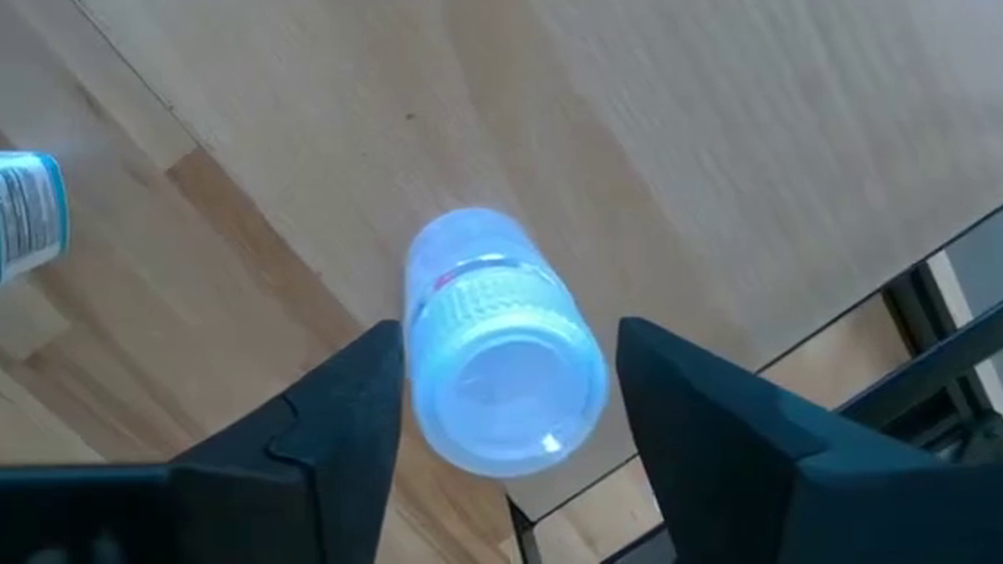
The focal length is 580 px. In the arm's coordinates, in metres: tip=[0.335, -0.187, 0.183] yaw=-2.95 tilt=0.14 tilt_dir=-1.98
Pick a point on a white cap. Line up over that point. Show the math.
White cap: at (498, 358)
Spot straight below the gripper: (520, 342)
Offset right in the picture ~ -0.007 m
Offset up in the picture ~ 0.006 m, after correcting for the viewing angle (in raw pixels, the point is below the landing spot)
Picture right, in the arm's axes = (cos(yaw), sin(yaw)) = (cos(-2.95), sin(-2.95)) = (-0.982, -0.190)
Picture up, in the arm's axes = (-sin(yaw), cos(yaw)) = (0.190, -0.982)
Move = offset right * picture right + offset up * picture up = -0.007 * (-0.982, -0.190) + 0.006 * (0.190, -0.982) = (0.008, -0.005) m
Goal = tip + move = (0.335, -0.187) + (0.008, -0.005) = (0.343, -0.192) m
Length of the move = sqrt(0.008**2 + (-0.005)**2) = 0.009 m
Lined up before moving (within 0.02 m)? 0.009 < 0.02, so yes
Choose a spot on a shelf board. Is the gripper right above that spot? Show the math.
Shelf board: at (686, 81)
Spot straight below the gripper: (520, 342)
Offset right in the picture ~ 0.047 m
Offset up in the picture ~ 0.049 m
Picture right, in the arm's axes = (cos(yaw), sin(yaw)) = (cos(-2.95), sin(-2.95)) = (-0.982, -0.190)
Picture up, in the arm's axes = (-sin(yaw), cos(yaw)) = (0.190, -0.982)
Move = offset right * picture right + offset up * picture up = 0.047 * (-0.982, -0.190) + 0.049 * (0.190, -0.982) = (-0.037, -0.057) m
Goal = tip + move = (0.335, -0.187) + (-0.037, -0.057) = (0.298, -0.244) m
Length of the move = sqrt((-0.037)**2 + (-0.057)**2) = 0.068 m
Lined up (within 0.02 m)? 0.068 >= 0.02, so no
